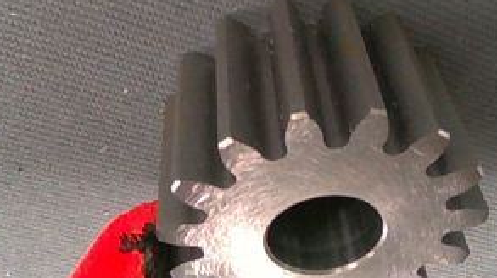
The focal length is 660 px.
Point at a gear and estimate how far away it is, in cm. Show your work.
Location: (321, 175)
Opposite edges: (158, 219), (454, 108)
Size in pixels = √((454 − 158)² + (219 − 108)²) = 316 px
True size ≈ 4.0 cm
Depth = focal length × true size / size in pixels = 660 × 4.0 / 316 = 8.4 cm
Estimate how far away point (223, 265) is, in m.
0.085
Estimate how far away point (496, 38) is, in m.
0.097
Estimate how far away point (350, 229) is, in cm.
9.1
